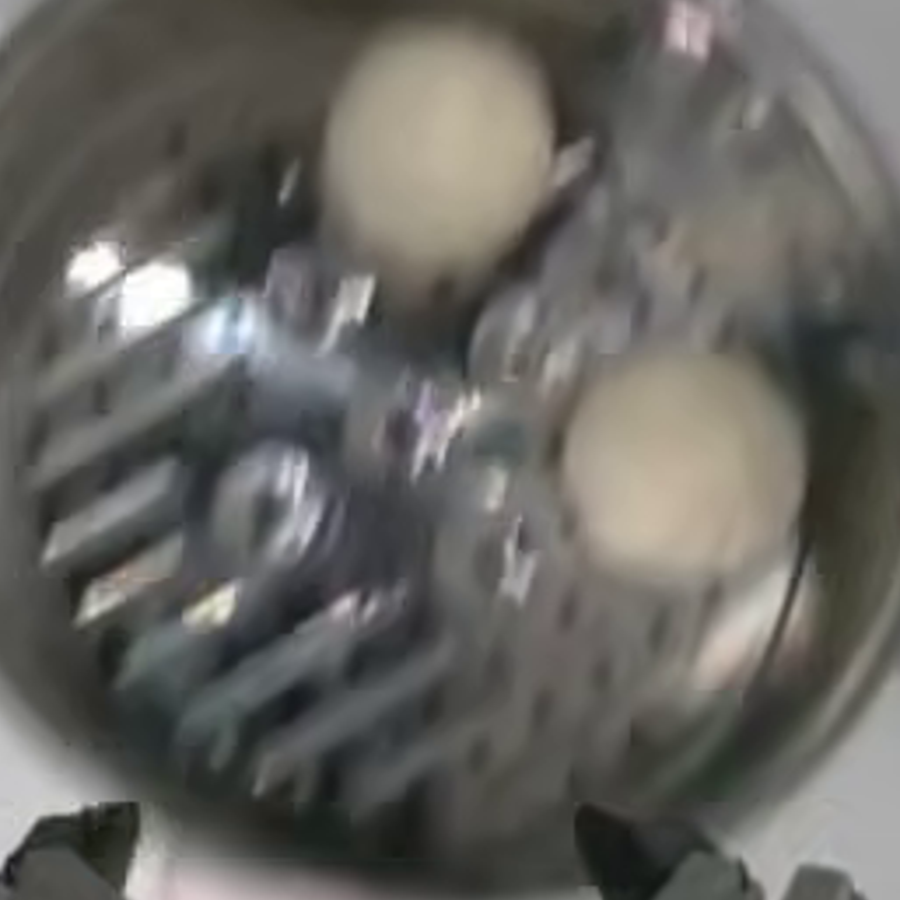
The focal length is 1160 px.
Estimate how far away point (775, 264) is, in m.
0.38
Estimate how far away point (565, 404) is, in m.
0.39
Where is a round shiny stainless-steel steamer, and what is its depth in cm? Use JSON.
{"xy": [250, 534], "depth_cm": 37.4}
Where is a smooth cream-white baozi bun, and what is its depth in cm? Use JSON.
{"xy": [439, 127], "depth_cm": 35.7}
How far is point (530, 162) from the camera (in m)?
0.37
